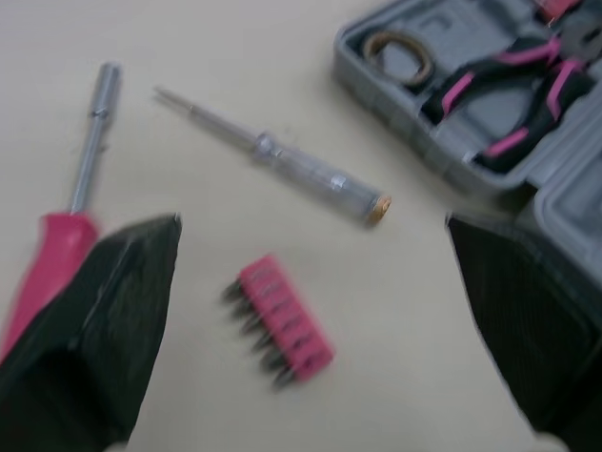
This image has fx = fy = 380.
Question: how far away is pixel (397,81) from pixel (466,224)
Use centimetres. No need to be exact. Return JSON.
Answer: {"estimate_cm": 14}

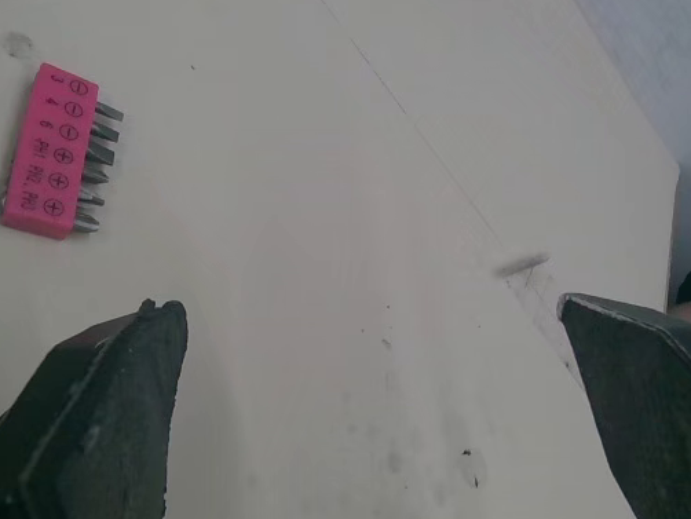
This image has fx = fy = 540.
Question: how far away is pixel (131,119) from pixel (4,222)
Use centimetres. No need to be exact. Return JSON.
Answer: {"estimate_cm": 6}

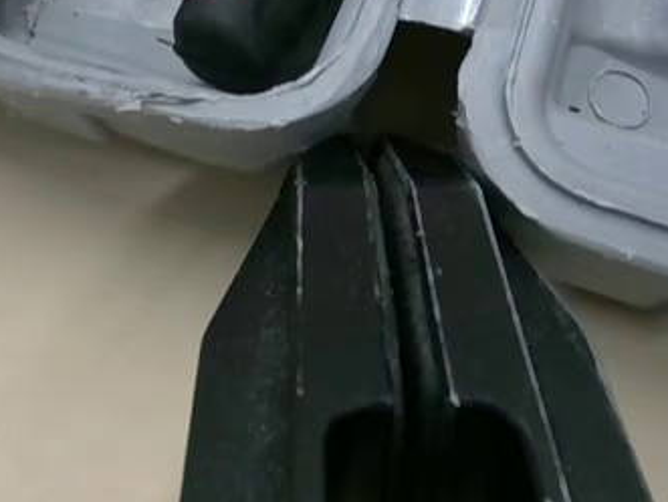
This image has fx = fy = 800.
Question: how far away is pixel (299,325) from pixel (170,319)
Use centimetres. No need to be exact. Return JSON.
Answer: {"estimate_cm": 4}

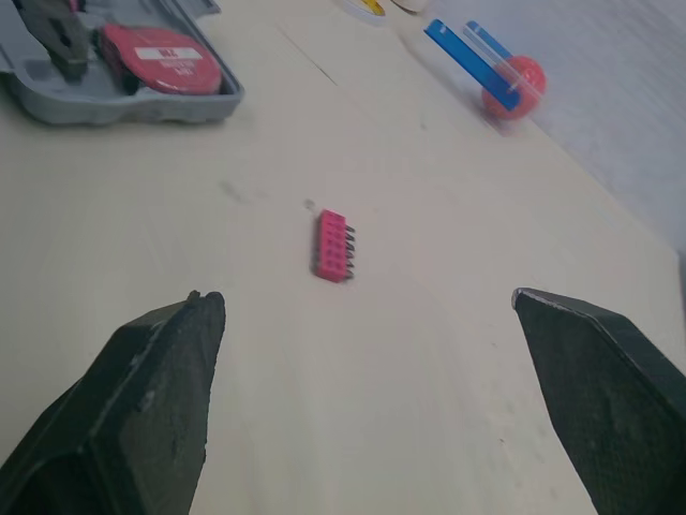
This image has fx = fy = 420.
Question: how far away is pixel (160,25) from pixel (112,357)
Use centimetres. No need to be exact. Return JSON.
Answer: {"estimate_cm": 29}

